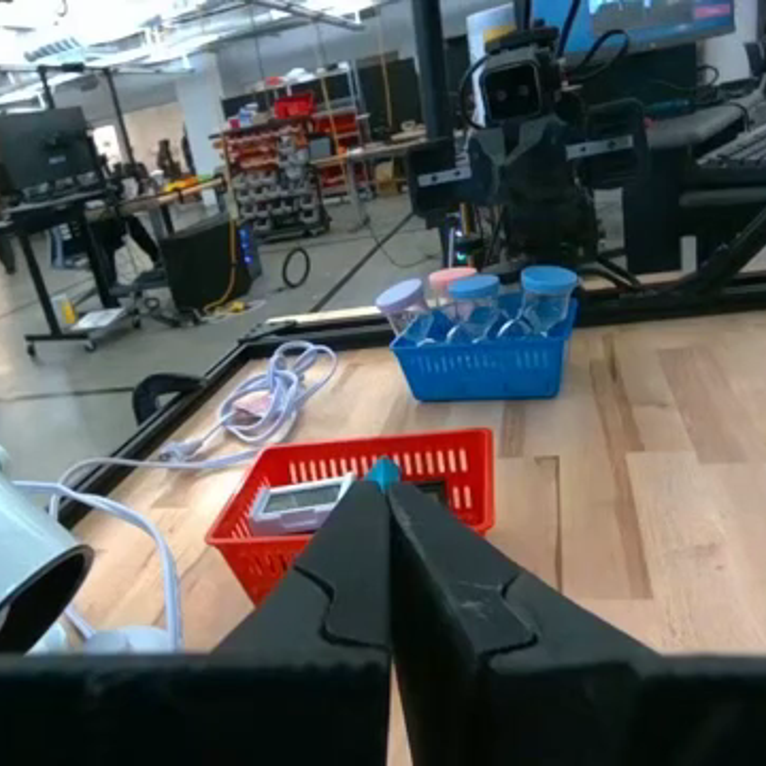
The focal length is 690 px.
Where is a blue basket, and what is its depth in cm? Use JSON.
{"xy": [507, 369], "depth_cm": 58.4}
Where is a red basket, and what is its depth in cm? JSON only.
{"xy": [445, 456], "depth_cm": 43.4}
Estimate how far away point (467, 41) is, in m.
1.149
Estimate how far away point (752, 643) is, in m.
0.305
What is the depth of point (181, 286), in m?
4.357
